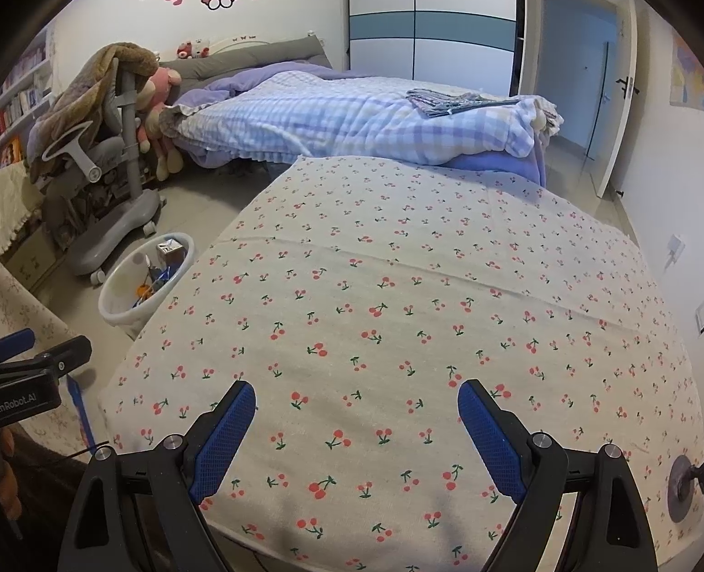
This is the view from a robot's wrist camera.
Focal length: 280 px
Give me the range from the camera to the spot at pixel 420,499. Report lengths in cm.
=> 13.5 centimeters
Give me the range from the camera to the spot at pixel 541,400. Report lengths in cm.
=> 17.7 centimeters
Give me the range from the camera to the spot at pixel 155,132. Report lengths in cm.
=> 111.3 centimeters
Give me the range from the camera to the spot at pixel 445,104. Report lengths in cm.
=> 42.0 centimeters
